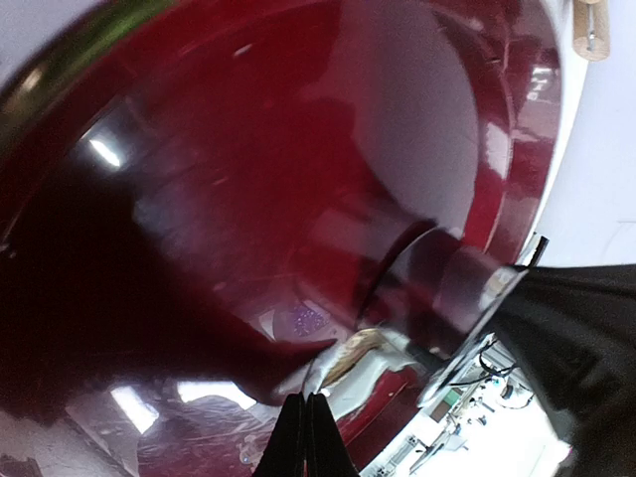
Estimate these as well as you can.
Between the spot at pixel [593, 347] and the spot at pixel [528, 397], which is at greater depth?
the spot at pixel [528, 397]
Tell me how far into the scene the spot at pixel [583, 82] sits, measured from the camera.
approx. 35.8 centimeters
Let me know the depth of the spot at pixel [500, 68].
approx. 11.0 centimeters
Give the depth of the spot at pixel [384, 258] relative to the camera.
approx. 12.0 centimeters
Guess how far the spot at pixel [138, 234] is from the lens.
approx. 5.2 centimeters
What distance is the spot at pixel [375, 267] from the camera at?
approx. 11.8 centimeters
